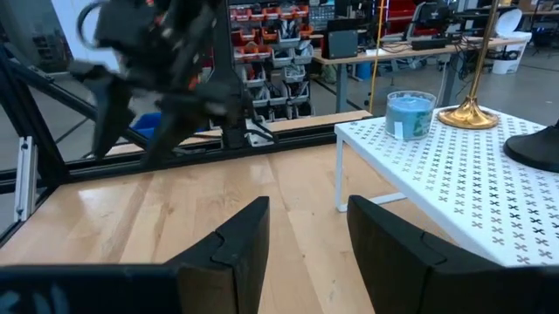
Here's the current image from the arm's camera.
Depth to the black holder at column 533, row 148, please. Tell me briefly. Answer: 0.26 meters from the camera.
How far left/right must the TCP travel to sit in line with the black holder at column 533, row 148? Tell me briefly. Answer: My estimate is 0.22 meters right.
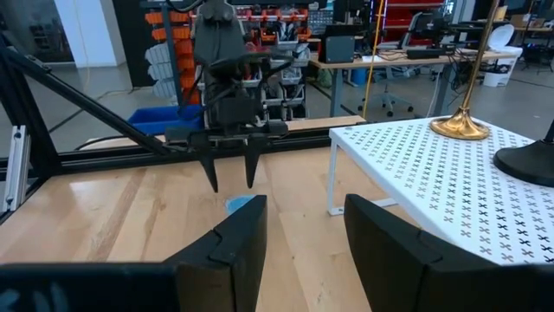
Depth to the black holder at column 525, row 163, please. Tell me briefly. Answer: 0.26 meters from the camera.
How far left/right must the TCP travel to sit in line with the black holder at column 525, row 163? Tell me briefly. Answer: My estimate is 0.22 meters right.
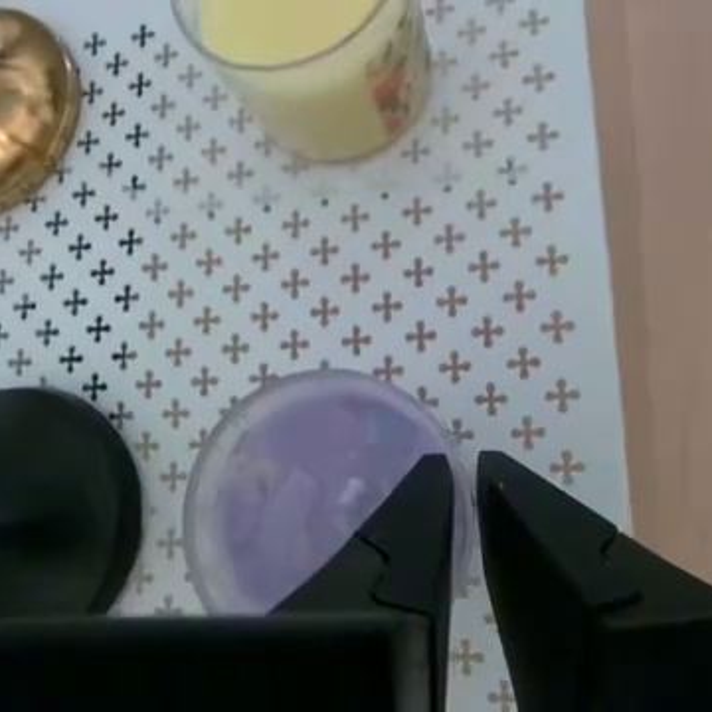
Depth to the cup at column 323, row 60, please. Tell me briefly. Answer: 0.12 meters from the camera.
